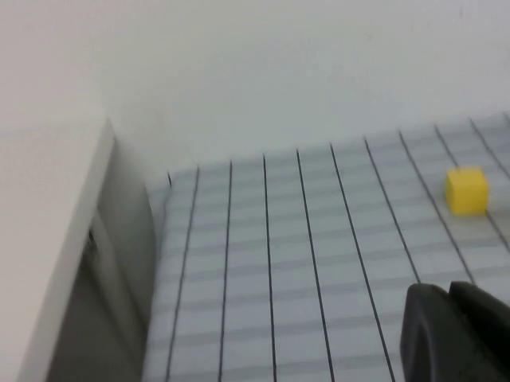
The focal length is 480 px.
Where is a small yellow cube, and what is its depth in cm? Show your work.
Location: (466, 191)
Edge pixels: (444, 191), (488, 191)
Apparent size = 488 - 444 = 44 px
Real size ≈ 5.5 cm
Distance from the camera = focal length × real size / apparent size = 480 × 5.5 / 44 = 60.0 cm
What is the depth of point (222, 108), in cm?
70.1
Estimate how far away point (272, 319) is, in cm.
55.2
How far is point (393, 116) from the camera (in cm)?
74.4
